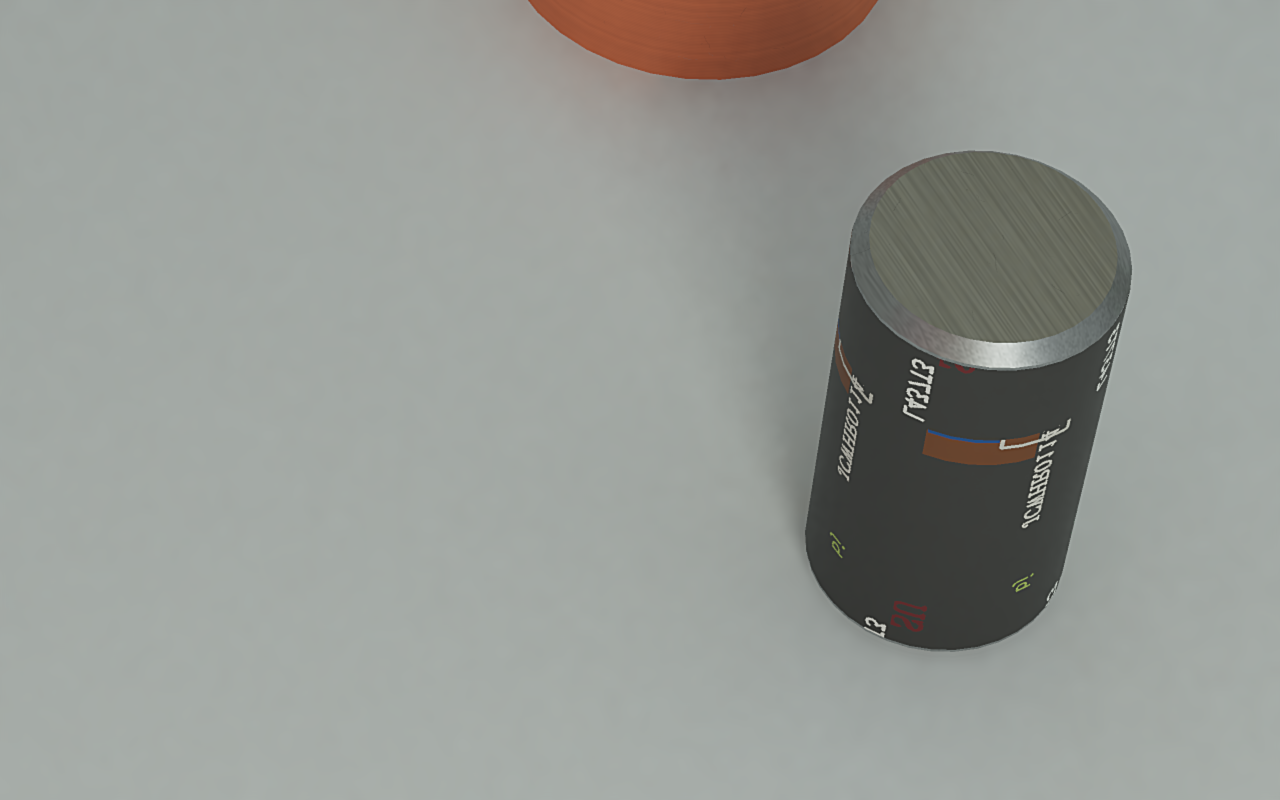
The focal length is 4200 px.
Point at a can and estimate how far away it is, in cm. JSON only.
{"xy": [964, 397], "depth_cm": 96.6}
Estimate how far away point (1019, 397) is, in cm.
96.6
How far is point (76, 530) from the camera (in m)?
1.058
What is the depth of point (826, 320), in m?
1.115
